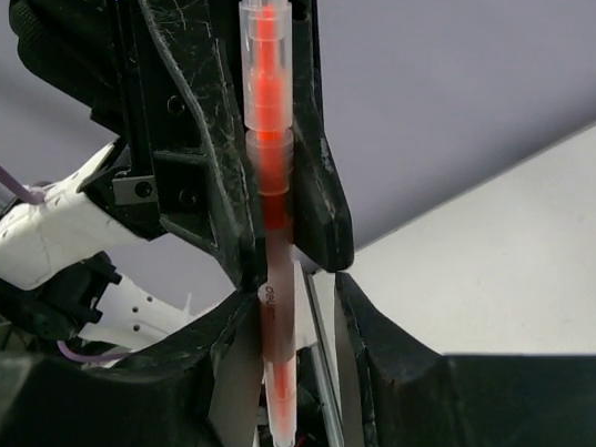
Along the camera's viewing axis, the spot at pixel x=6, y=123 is 636 millimetres out.
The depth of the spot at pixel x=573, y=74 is 692 millimetres.
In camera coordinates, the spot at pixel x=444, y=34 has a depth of 626 millimetres.
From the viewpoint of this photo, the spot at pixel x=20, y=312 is 412 millimetres away.
